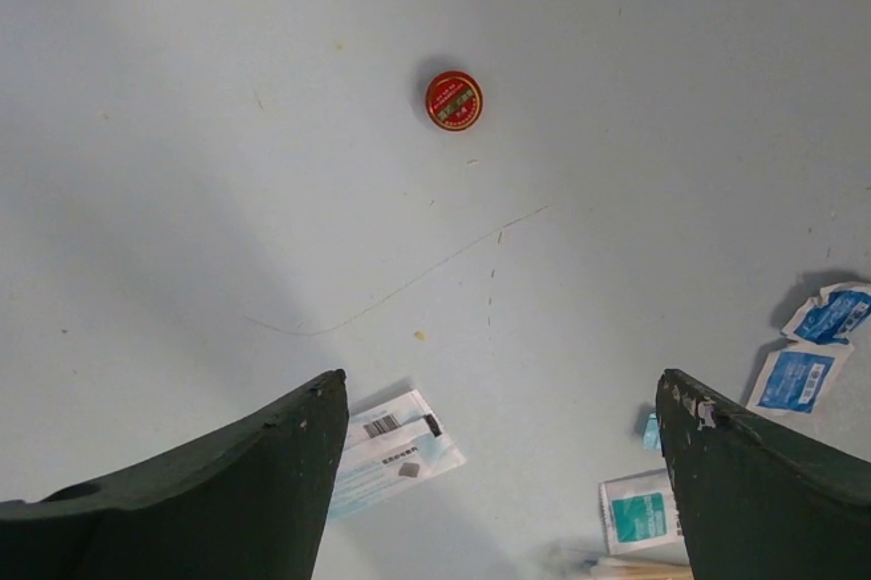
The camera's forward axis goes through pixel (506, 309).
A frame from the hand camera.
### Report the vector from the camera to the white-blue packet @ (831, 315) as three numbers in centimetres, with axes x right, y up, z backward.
[17.9, -0.3, -31.2]

